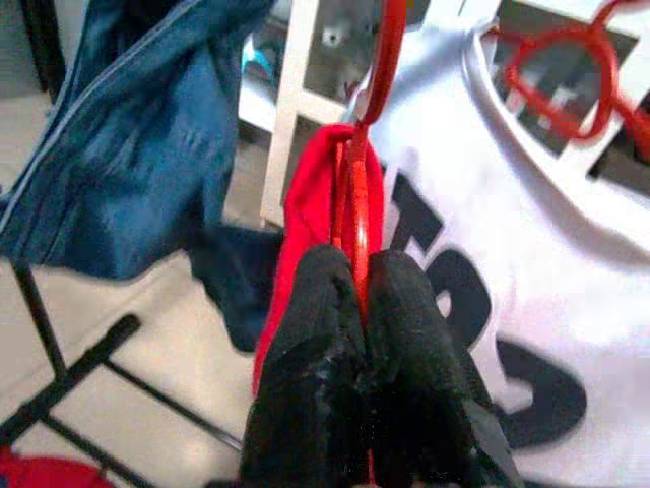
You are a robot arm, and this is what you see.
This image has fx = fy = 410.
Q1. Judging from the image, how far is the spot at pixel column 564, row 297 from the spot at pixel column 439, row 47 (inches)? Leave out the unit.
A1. 7.0

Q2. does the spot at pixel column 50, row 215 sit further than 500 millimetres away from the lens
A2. no

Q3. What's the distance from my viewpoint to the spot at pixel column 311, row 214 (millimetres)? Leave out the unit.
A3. 145

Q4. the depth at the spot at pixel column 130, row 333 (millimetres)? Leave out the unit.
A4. 944

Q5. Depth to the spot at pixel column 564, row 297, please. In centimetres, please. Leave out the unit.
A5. 21.0

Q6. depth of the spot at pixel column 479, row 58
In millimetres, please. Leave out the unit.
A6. 252

